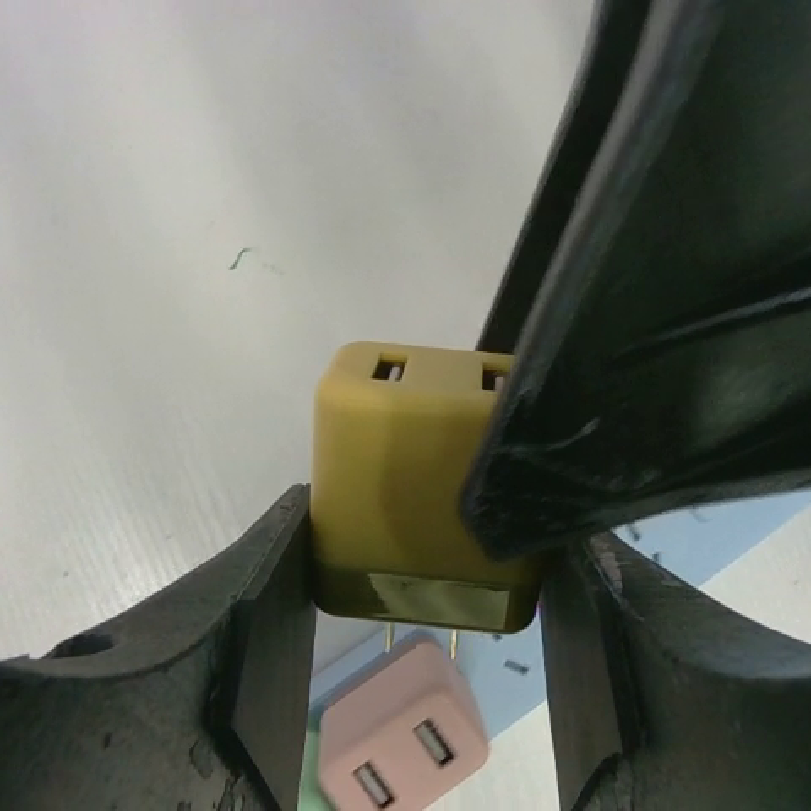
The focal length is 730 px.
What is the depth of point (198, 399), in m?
0.25
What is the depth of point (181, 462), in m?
0.24
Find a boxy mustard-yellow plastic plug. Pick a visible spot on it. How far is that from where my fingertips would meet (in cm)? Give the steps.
Where the fingertips would meet: pixel (431, 499), depth ~ 14.9 cm
Boxy mustard-yellow plastic plug: pixel (406, 570), depth ~ 12.0 cm
Forward = object depth - fingertip depth = 12.0 - 14.9 = -2.9 cm
Right of the fingertips ~ -0.4 cm
Down from the fingertips ~ 0.8 cm
Distance = sqrt(forward**2 + right**2 + down**2) = sqrt((-2.9)**2 + (-0.4)**2 + 0.8**2) = 3.0 cm
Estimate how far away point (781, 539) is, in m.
0.27
